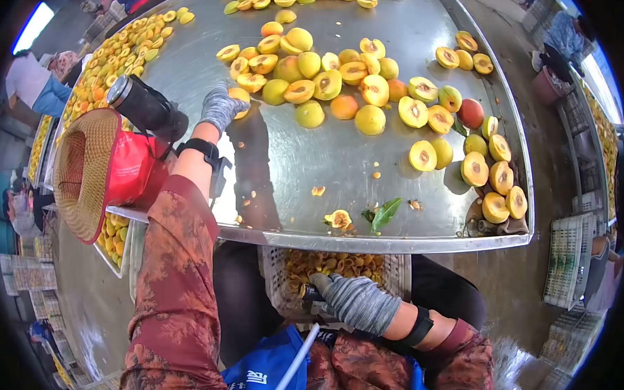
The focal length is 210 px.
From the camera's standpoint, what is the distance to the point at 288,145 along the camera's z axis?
38.6 centimetres

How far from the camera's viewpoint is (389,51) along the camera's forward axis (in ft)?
1.317

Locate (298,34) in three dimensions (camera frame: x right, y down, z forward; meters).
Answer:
(-0.030, -0.359, 0.377)

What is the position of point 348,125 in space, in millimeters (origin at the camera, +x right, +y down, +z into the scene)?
(69, -130, 384)

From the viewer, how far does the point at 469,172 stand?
30.8 centimetres

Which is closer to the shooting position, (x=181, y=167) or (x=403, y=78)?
(x=181, y=167)

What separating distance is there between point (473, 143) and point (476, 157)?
45mm

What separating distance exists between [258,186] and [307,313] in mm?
322

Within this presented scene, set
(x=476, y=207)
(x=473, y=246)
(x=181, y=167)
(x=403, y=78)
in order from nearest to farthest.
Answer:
(x=181, y=167)
(x=473, y=246)
(x=476, y=207)
(x=403, y=78)

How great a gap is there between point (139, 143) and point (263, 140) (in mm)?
302

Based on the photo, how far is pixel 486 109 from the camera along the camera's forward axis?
348mm

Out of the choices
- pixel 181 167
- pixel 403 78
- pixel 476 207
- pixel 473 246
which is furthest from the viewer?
pixel 403 78

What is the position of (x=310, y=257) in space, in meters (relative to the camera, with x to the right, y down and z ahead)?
(-0.003, 0.192, 0.636)

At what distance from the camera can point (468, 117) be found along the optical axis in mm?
339

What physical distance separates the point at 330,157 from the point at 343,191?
67mm

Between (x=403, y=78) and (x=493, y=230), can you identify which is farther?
(x=403, y=78)

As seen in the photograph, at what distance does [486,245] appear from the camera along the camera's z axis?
273 mm

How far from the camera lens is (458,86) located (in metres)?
0.366

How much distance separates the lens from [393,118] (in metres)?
0.377

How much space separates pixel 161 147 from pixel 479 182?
0.692 meters

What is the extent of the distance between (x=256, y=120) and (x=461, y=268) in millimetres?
847

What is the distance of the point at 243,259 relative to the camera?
15.26 inches
